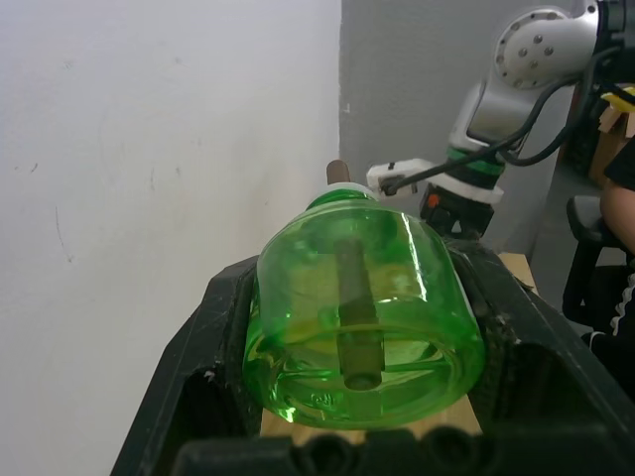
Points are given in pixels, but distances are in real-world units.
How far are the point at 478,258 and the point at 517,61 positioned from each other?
28.4 cm

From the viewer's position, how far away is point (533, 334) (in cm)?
6.2

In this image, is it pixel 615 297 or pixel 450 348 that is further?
pixel 615 297

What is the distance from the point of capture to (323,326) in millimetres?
65

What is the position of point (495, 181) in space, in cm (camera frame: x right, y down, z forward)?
(15.5, -5.0, 34.6)

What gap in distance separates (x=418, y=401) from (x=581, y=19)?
1.035 feet

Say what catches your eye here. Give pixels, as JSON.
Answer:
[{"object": "green liquid bottle", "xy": [362, 315]}]

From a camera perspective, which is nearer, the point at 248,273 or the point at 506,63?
the point at 248,273

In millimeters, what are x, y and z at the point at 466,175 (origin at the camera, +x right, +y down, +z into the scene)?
(127, -55, 339)

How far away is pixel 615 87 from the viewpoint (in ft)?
0.929

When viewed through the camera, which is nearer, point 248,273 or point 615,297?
point 248,273

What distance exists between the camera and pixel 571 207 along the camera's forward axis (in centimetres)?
97.2

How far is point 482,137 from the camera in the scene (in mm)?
335

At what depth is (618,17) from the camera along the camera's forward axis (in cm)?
26.7

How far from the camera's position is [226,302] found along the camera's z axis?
73mm

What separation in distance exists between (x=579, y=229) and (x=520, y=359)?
106.5cm

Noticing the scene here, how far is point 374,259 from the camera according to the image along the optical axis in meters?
0.071

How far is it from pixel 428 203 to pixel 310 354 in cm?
31.7
